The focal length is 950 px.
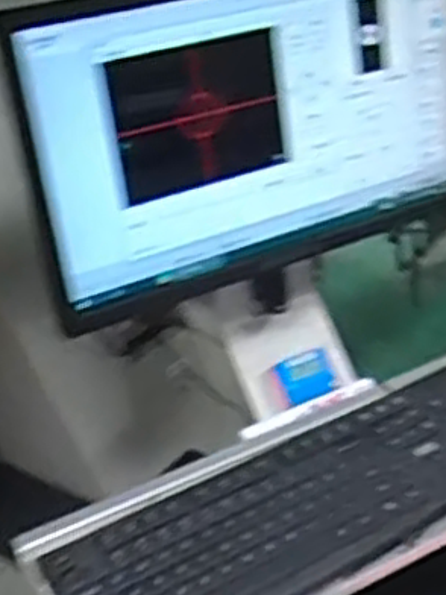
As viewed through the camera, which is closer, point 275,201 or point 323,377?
point 275,201

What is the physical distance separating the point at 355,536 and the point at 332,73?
394 millimetres

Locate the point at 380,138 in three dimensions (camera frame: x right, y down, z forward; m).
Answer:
(0.147, -0.148, 0.870)

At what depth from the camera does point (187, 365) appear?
3.590 ft

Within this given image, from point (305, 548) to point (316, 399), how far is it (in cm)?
19.3

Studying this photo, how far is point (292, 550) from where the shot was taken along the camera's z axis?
74.4 cm

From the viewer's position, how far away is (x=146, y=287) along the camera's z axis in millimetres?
802

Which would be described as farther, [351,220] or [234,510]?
[351,220]

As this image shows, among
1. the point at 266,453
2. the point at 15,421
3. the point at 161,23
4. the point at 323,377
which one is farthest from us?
the point at 15,421

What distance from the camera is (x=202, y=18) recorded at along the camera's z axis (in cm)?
76.1

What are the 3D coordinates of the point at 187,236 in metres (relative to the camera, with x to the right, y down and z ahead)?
(-0.030, -0.052, 0.802)

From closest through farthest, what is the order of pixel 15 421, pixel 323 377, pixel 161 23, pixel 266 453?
pixel 161 23 < pixel 266 453 < pixel 323 377 < pixel 15 421

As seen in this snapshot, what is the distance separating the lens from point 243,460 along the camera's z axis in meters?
0.822

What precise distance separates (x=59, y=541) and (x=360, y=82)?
1.533ft

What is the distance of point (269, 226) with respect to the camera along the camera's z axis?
84.2 cm

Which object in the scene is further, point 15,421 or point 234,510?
point 15,421

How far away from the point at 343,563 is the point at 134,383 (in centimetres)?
40.8

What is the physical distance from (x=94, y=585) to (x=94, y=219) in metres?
0.280

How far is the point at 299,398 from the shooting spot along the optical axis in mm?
927

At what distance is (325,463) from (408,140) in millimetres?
315

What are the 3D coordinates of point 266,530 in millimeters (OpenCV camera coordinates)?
(35, 184, 763)

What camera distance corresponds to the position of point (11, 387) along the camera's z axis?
3.409 ft

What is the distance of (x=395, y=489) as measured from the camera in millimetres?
791
